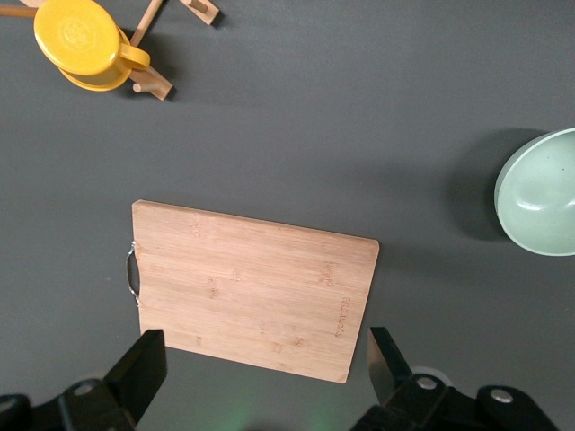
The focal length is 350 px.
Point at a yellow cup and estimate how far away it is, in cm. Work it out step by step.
Pixel: (78, 36)
Endpoints: (60, 69), (112, 18)
Span in pixels = sqrt((112 - 60)^2 + (69 - 18)^2) = 73 px
Physical span: about 6.6 cm
Distance from the camera = focal length * physical span / span in pixels = 350 * 6.6 / 73 = 31.6 cm
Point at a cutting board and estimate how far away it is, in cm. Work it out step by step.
Pixel: (248, 291)
Endpoints: (139, 273), (363, 312)
Span in pixels = sqrt((363 - 139)^2 + (312 - 273)^2) = 227 px
Physical span: about 32.3 cm
Distance from the camera = focal length * physical span / span in pixels = 350 * 32.3 / 227 = 49.8 cm
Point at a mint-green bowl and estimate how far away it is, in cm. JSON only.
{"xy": [535, 180], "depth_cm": 38.3}
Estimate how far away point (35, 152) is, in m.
0.473
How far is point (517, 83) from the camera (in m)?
0.359
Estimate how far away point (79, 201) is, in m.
0.490
